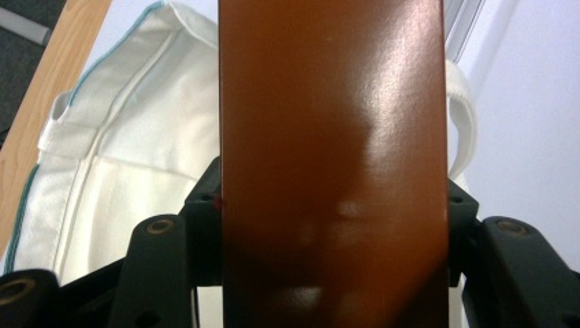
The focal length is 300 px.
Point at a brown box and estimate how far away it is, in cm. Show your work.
Location: (334, 164)
Endpoints: (222, 164), (446, 164)
Apparent span = 446 - 222 = 224 px
True span ≈ 5.5 cm
Depth = focal length × true span / apparent span = 300 × 5.5 / 224 = 7.4 cm
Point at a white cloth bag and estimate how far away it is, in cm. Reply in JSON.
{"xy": [129, 144], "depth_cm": 23.7}
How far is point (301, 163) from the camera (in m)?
0.073
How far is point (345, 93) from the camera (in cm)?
7.2
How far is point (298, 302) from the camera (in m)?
0.073
